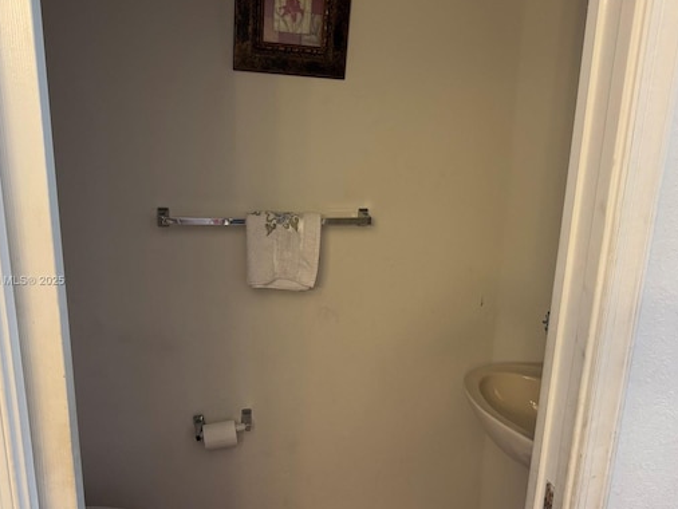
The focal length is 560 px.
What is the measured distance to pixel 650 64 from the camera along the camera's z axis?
2.31ft

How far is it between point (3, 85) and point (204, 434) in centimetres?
151

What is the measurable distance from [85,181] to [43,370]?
3.90 feet

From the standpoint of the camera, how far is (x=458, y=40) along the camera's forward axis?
1.87m

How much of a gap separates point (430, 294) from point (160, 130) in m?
1.05

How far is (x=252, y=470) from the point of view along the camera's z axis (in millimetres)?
1971

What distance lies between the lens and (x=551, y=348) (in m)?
0.86

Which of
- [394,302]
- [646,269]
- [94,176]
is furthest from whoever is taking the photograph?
[394,302]

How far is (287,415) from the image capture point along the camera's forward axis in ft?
6.44

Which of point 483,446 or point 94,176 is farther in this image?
point 483,446

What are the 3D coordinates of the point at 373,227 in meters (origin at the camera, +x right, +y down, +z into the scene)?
(0.11, -0.09, 1.90)

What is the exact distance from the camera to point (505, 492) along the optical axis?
215 cm

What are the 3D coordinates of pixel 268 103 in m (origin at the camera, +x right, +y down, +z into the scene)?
(-0.22, -0.47, 1.76)

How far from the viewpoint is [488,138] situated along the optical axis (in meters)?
1.94

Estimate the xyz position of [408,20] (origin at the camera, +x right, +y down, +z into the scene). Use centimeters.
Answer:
(22, -74, 182)

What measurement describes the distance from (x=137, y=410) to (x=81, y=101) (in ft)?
3.26

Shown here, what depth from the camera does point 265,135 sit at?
1774 millimetres

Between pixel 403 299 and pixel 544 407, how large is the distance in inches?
43.3

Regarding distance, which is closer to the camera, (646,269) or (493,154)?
(646,269)

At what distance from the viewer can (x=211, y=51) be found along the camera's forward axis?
1.70 meters

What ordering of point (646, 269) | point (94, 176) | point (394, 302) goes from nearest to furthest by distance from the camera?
point (646, 269) < point (94, 176) < point (394, 302)

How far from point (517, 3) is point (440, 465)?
1668mm

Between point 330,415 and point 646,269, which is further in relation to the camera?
point 330,415
